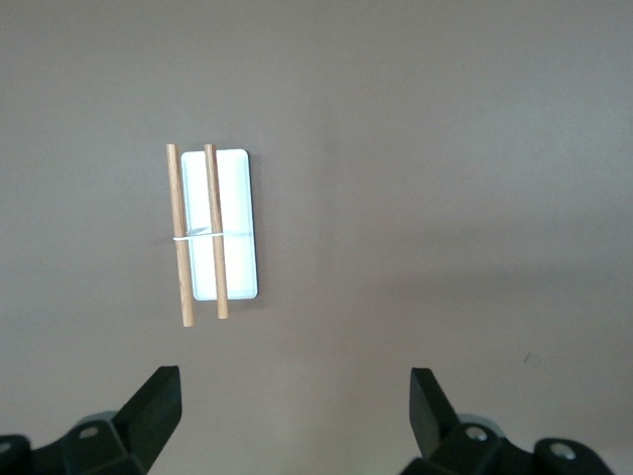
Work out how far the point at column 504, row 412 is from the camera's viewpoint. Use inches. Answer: 25.9 inches.
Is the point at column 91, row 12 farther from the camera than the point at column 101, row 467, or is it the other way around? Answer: The point at column 91, row 12.
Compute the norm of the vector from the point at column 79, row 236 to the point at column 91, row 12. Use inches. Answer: 13.8 inches.
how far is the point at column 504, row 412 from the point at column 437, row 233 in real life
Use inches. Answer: 13.2 inches.
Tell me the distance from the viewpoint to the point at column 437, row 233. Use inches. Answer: 24.7 inches.
